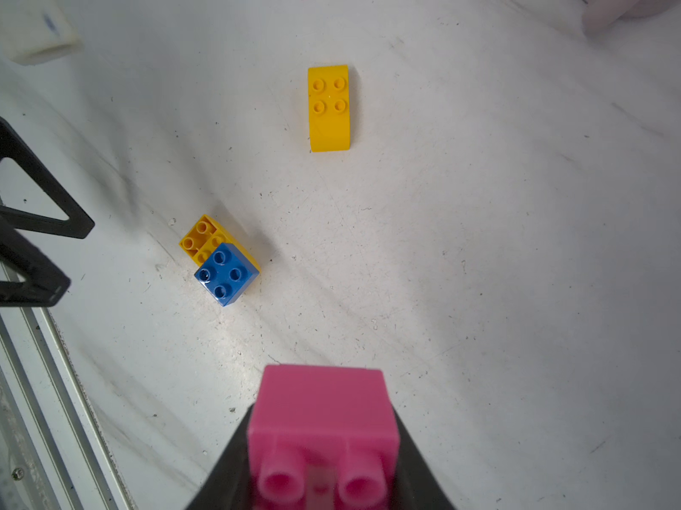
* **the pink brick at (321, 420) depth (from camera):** 6.5 cm
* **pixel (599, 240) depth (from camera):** 24.4 cm
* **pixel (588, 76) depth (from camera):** 24.6 cm
